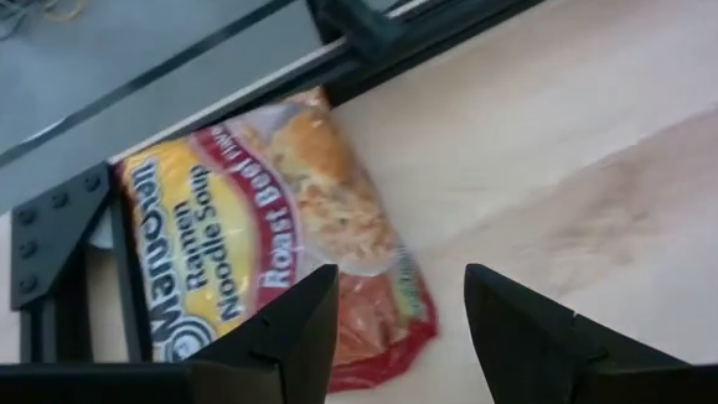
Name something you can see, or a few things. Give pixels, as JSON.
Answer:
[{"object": "red-orange Maruchan packet", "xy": [261, 245]}]

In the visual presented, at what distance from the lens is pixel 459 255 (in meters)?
0.182

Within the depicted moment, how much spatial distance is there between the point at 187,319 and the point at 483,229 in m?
0.130

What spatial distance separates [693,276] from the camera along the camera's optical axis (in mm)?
155

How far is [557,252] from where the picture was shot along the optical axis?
0.172 m

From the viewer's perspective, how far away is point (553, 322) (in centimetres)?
7.0

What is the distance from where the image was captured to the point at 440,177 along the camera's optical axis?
0.658ft

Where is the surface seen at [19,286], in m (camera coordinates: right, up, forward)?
(-0.172, -0.043, 0.202)

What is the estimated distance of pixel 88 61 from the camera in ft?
5.300

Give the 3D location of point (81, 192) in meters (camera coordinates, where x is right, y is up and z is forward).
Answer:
(-0.150, 0.005, 0.217)

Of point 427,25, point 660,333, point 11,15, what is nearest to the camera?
point 660,333

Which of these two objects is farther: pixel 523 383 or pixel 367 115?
pixel 367 115

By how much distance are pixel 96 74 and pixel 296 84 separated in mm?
1723

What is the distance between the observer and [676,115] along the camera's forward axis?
0.603 feet

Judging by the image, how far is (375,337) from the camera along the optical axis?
0.152 m

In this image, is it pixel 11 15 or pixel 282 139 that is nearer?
pixel 282 139

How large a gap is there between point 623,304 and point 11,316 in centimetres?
29.0

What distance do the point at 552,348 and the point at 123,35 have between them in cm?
197.6
